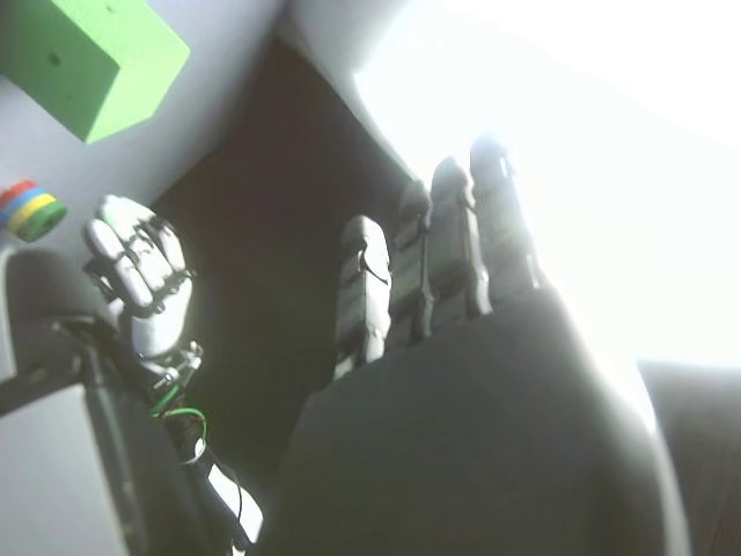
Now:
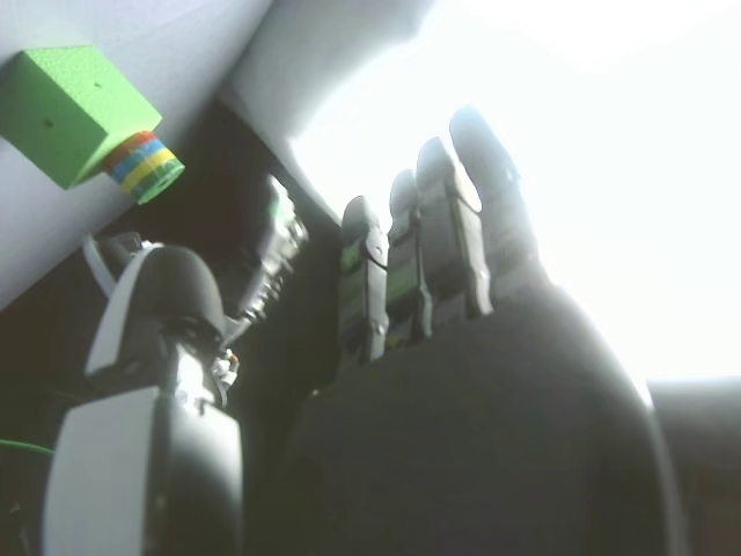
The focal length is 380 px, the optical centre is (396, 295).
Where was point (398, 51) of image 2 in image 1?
out of view
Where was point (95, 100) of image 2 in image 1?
[104, 24]
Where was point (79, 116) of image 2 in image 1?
[84, 46]
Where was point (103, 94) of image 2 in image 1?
[116, 18]
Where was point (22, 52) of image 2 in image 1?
out of view
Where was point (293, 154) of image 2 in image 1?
[358, 94]
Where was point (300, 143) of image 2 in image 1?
[365, 79]
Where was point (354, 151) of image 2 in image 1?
[427, 85]
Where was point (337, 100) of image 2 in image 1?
[408, 21]
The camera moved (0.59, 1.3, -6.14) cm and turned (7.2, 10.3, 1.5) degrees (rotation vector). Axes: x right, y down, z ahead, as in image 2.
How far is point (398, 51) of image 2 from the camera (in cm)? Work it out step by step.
Same point in image 1: out of view, so can't triangulate
Depth ≈ 46.4 cm
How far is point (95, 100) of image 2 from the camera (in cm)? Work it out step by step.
Same point in image 1: (104, 24)
Lens distortion: small
Without the rotation = (104, 24) rotated by (-7.2, -10.3, -1.5) degrees = (2, 61)
Parallax in x = 2 - 95 = -93 px
Pixels from centre = 2 - 396 = -394 px
Depth = (focal length · move right - pixels from centre · move ahead) / parallax = (380 · 0.59 - (-394) · (-6.14)) / (-93) = (224.2 - 2419.16) / (-93) = -2194.96 / (-93) = 23.6 cm
